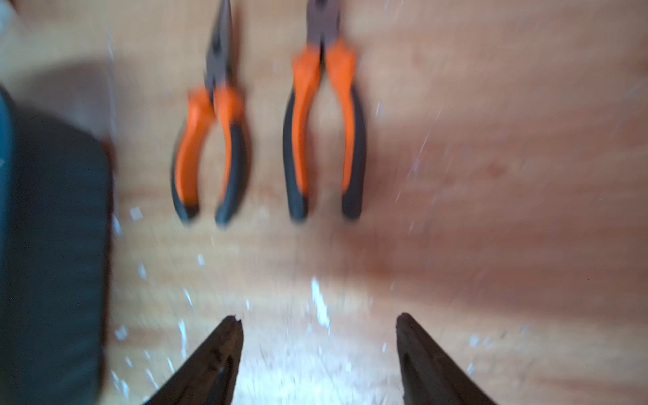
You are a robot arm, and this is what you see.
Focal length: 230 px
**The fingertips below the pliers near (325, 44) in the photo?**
yes

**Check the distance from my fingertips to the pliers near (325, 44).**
approx. 0.158 metres

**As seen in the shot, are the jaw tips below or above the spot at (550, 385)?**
above

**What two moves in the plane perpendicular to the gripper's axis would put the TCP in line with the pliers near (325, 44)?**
right 0.003 metres; up 0.106 metres

